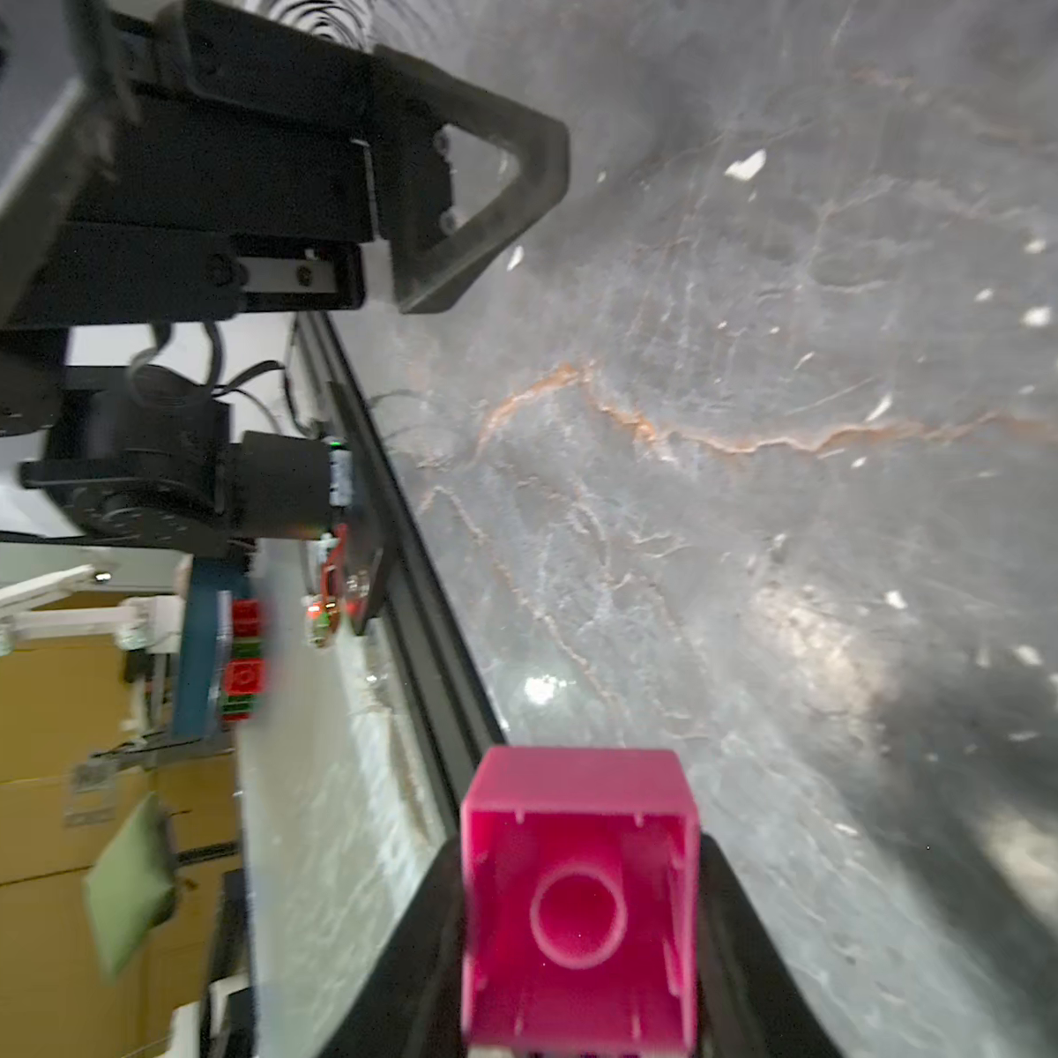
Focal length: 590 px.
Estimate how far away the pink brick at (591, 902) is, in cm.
7.8
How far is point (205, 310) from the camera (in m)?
0.151
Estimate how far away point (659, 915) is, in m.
0.081
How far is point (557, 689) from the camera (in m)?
0.198
